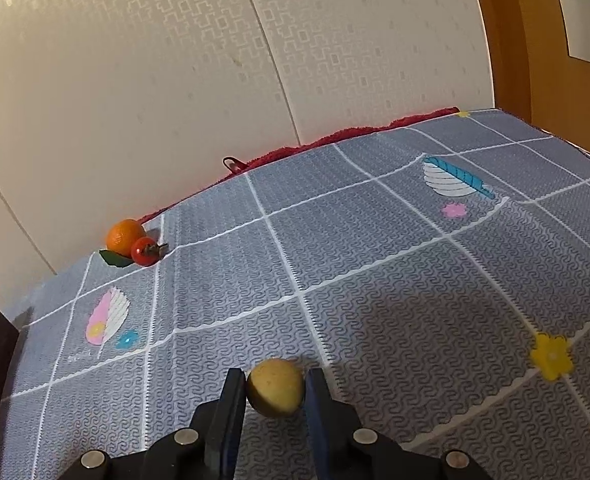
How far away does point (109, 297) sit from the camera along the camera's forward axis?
0.797ft

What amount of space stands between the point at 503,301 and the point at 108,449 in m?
0.237

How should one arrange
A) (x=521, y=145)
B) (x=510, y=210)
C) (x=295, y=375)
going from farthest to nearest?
(x=521, y=145) > (x=510, y=210) > (x=295, y=375)

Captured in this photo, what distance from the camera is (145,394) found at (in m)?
0.149

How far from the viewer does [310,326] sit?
162 mm

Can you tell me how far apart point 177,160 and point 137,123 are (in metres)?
0.070

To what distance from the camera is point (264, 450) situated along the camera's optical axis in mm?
111

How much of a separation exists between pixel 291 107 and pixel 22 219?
39.5cm

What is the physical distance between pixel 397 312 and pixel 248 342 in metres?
0.083

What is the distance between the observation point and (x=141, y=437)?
12.5 centimetres

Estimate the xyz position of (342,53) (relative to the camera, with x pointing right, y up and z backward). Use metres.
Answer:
(0.063, 0.242, -0.344)

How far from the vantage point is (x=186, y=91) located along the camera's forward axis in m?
0.319

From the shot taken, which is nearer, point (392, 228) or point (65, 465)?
point (65, 465)

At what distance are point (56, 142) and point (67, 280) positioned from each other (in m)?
0.175

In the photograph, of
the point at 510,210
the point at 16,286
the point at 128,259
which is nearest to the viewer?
the point at 510,210

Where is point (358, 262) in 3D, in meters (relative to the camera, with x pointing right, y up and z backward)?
(0.040, -0.014, -0.196)

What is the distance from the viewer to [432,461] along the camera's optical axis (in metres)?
0.064

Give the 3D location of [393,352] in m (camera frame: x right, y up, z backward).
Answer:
(0.048, -0.052, -0.137)

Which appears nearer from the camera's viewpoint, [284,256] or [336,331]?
[336,331]

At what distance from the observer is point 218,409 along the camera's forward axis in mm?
85

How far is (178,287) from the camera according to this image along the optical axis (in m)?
0.221

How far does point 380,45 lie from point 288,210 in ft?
0.921

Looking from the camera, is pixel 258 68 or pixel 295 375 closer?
pixel 295 375
